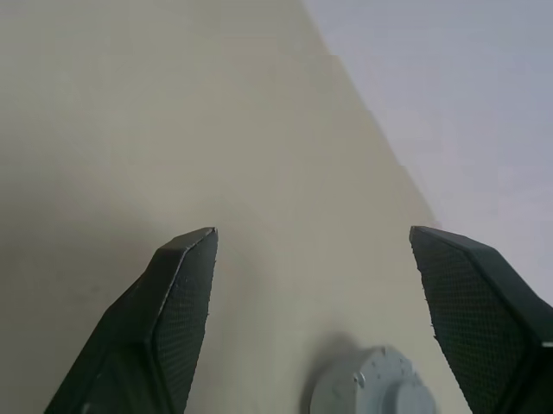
Input: When you look at this photo, can you tell me which of the two, the housing located at column 371, row 392 or point column 470, row 342, is positioned farther away from the camera that took it?
Output: The housing located at column 371, row 392
Input: Camera-to-point column 210, row 277 range?
Output: 92 millimeters
Input: Tell me if point column 168, row 371 is nearer to the camera than 40 millimeters. True or false?
Output: False
Input: Point column 430, row 208 or point column 471, row 283: which one is nearer the camera?
Output: Point column 471, row 283
Input: Determine the distance from point column 168, row 371 to point column 470, row 342.
Output: 60 millimeters
Input: How far away does point column 466, row 311 sit from the point where this was shot?
Output: 71 millimeters
